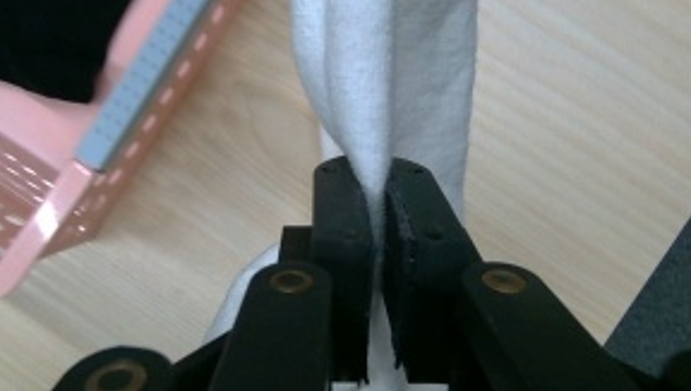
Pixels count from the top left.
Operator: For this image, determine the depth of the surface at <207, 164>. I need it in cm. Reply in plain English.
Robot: The z-distance from the camera to the surface at <207, 164> is 26.2 centimetres.
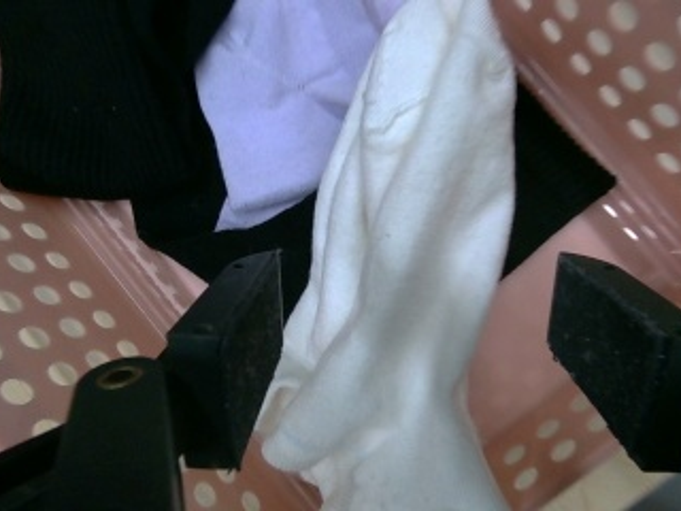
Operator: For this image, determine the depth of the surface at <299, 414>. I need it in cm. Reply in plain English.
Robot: The z-distance from the camera to the surface at <299, 414> is 14.5 centimetres.
